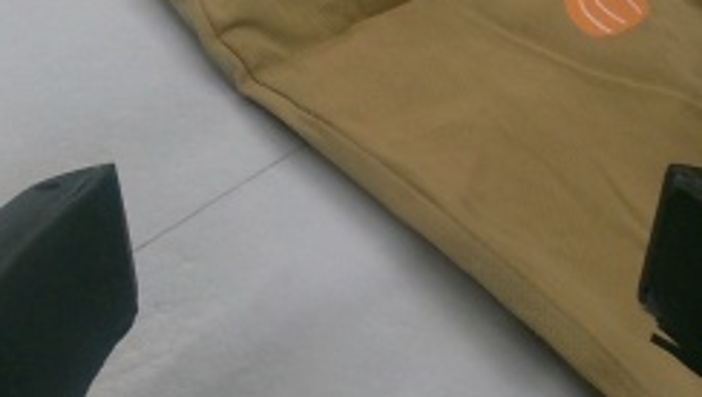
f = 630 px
(1) From the camera, how far is the point at (637, 335)? Measure in metres.
Solution: 0.142 metres, roughly.
(2) Which is nearer to the camera, would you say: the point at (145, 323) or the point at (548, 245)?
Solution: It's the point at (145, 323).
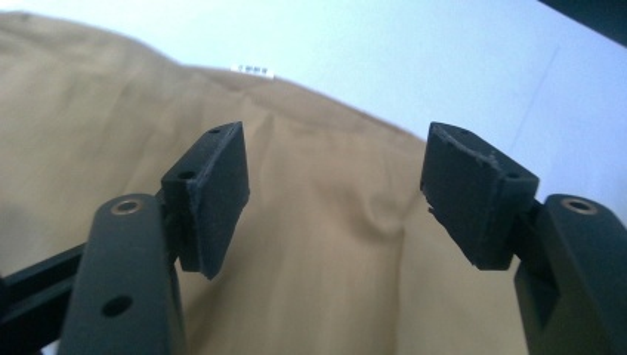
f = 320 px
(3) From the camera, how far is the point at (21, 142)? Measure in metres.
Solution: 0.159 metres, roughly.
(4) Which is nearer to the camera, would you say: the point at (184, 124) or the point at (336, 62)?
Solution: It's the point at (184, 124).
